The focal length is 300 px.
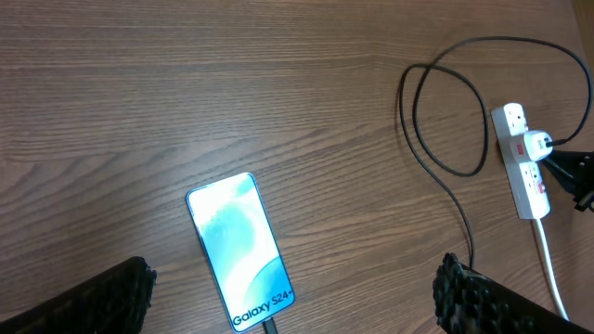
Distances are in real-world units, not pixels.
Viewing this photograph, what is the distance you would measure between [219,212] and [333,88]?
0.738 ft

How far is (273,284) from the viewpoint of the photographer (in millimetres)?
332

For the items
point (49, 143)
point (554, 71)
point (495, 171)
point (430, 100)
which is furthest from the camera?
point (554, 71)

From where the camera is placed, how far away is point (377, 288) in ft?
1.299

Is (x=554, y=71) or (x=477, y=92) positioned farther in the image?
(x=554, y=71)

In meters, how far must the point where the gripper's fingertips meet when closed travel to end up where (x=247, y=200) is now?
0.244

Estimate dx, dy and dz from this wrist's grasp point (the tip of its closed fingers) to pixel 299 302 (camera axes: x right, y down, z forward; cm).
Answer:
(0.3, 12.4, 25.5)

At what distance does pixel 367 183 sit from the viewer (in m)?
0.413

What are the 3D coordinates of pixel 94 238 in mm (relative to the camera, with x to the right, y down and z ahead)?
(-191, 67, 280)

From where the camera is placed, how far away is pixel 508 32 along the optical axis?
60.7 centimetres

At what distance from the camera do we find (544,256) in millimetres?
542

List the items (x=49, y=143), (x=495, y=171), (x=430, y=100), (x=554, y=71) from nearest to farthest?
1. (x=49, y=143)
2. (x=430, y=100)
3. (x=495, y=171)
4. (x=554, y=71)

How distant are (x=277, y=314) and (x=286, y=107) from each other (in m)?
0.246

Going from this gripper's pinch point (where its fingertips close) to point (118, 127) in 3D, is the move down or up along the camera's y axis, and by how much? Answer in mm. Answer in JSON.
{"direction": "up", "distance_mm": 74}

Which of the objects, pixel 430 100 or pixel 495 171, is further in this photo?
pixel 495 171

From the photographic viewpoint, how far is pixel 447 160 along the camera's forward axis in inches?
19.01

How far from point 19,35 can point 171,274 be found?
0.873ft

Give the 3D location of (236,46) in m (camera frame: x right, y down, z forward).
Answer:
(-0.075, -0.146, 0.364)

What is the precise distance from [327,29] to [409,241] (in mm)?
323

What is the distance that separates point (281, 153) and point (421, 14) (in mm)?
364

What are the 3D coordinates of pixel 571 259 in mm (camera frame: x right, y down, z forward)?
(532, 178, 581)

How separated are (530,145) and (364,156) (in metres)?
0.301

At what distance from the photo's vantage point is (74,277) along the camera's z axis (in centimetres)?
26.9

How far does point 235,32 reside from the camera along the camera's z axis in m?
0.367

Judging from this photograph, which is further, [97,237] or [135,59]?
[135,59]

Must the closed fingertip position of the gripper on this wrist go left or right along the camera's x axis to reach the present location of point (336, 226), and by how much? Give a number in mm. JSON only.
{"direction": "right", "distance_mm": 50}

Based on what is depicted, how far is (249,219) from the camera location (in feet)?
1.087
